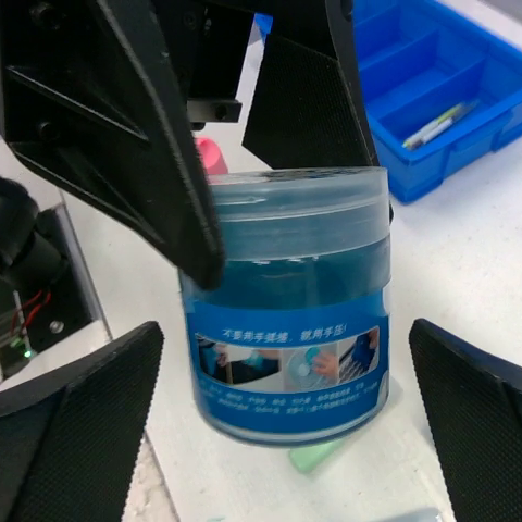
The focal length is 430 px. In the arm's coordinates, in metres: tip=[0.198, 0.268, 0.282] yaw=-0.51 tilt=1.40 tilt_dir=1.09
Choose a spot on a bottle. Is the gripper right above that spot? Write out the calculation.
Bottle: at (287, 339)
Going straight down, the gripper lands at: (286, 318)
Error right in the picture ≈ 0.007 m
Error up in the picture ≈ -0.021 m
Picture right, in the arm's axes = (cos(yaw), sin(yaw)) = (cos(-0.51), sin(-0.51)) = (0.873, -0.488)
Picture up, in the arm's axes = (-sin(yaw), cos(yaw)) = (0.488, 0.873)
Move = error right × picture right + error up × picture up = 0.007 × (0.873, -0.488) + (-0.021) × (0.488, 0.873) = (-0.004, -0.022) m
Target = tip + move = (0.198, 0.268) + (-0.004, -0.022) = (0.194, 0.246) m
Length of the move = √((-0.004)² + (-0.022)²) = 0.022 m
Lined up (within 0.02 m)? 0.022 ≥ 0.02, so no
